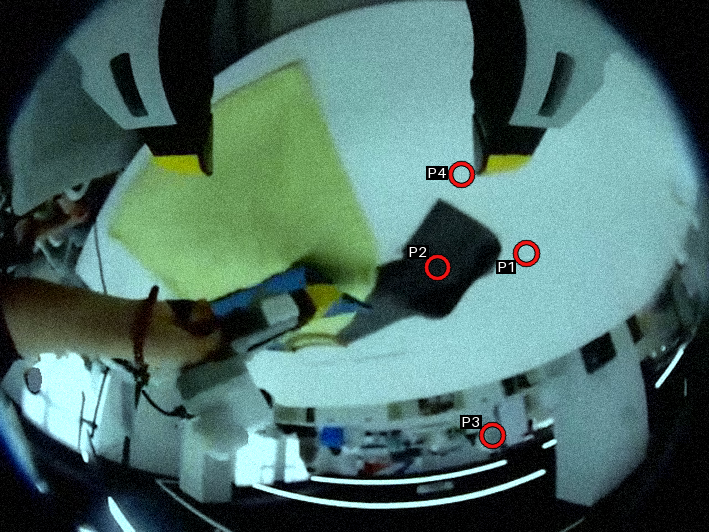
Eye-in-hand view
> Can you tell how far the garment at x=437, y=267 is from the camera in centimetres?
27.8 cm
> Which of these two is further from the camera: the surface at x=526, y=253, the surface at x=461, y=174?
the surface at x=526, y=253
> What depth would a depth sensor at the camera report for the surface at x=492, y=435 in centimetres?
271.0 cm
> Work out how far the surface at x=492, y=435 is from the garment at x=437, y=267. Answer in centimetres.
442.3 cm
